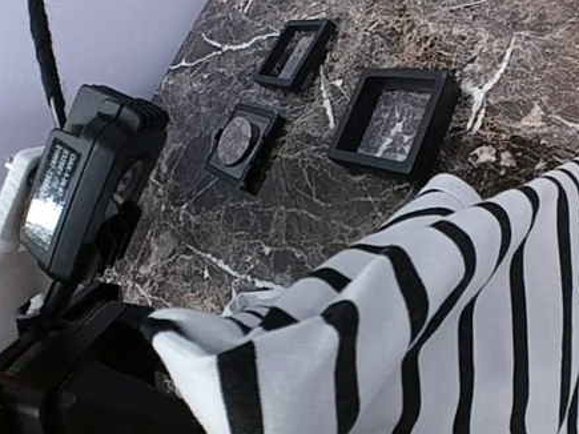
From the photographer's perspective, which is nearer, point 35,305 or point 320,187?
point 35,305

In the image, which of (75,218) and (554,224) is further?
(554,224)

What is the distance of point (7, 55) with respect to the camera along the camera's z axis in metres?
0.50

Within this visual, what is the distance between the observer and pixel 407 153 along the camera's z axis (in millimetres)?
250

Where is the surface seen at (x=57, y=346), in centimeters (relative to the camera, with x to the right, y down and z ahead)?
(-7.6, 4.2, 13.2)

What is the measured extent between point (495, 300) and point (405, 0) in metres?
0.27

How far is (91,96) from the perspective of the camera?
0.358ft

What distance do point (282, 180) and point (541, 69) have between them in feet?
0.66

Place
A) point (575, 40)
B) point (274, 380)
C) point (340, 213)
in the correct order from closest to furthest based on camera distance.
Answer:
point (274, 380) → point (575, 40) → point (340, 213)

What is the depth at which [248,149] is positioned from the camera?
373 millimetres

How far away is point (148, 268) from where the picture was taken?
445 mm

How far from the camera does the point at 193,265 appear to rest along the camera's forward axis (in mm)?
392

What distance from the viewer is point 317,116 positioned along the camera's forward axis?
0.35m

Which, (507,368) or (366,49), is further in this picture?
(366,49)

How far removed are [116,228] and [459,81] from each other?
0.741ft

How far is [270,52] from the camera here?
16.08 inches

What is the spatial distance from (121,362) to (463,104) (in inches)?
9.07

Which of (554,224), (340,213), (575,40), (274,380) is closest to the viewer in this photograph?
(274,380)

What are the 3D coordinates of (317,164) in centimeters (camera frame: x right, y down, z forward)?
(2.0, -3.8, 32.7)

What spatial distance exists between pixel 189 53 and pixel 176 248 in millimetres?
289

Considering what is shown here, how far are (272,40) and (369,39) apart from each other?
0.13 meters

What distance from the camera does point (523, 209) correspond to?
0.15 metres

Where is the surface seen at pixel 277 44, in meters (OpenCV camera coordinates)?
(-0.011, -0.161, 0.407)
